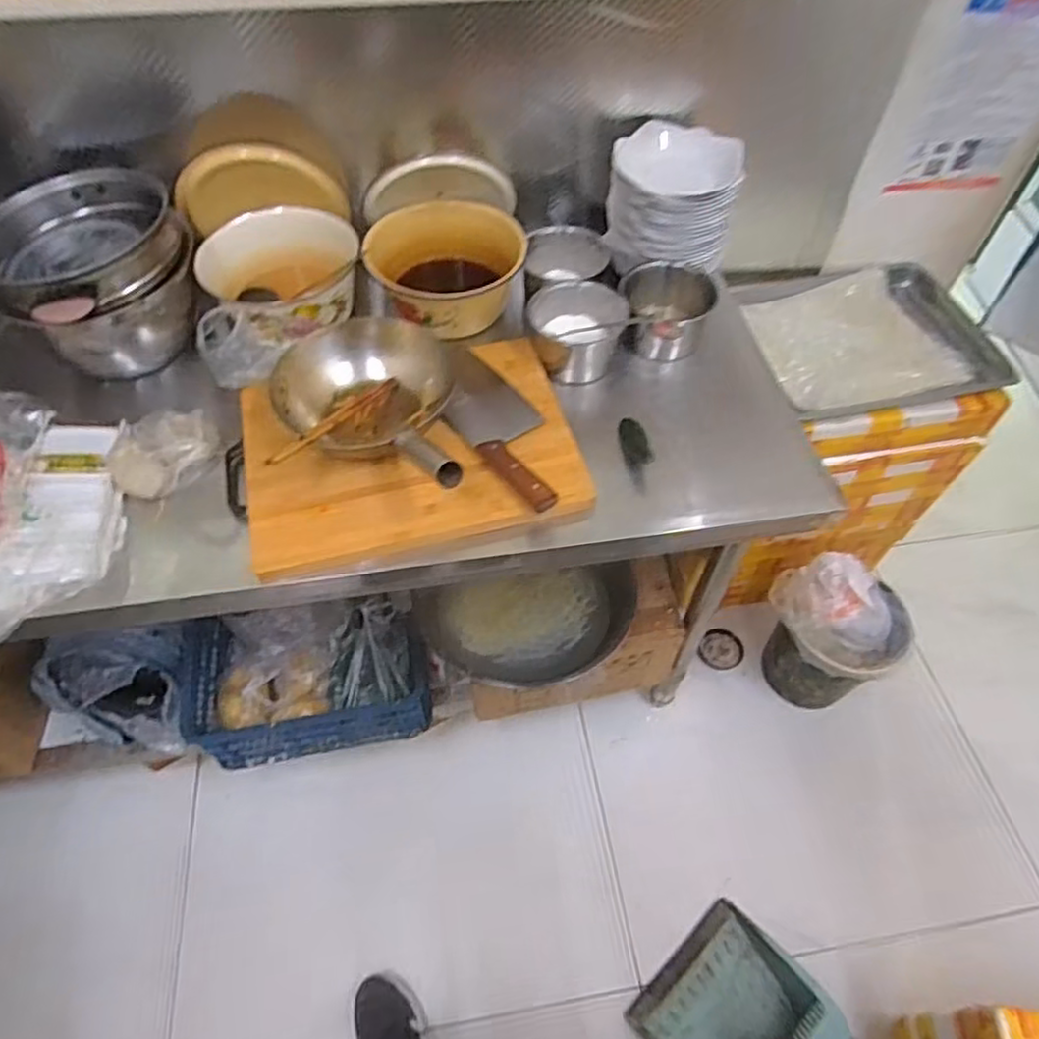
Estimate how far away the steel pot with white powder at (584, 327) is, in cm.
96.2
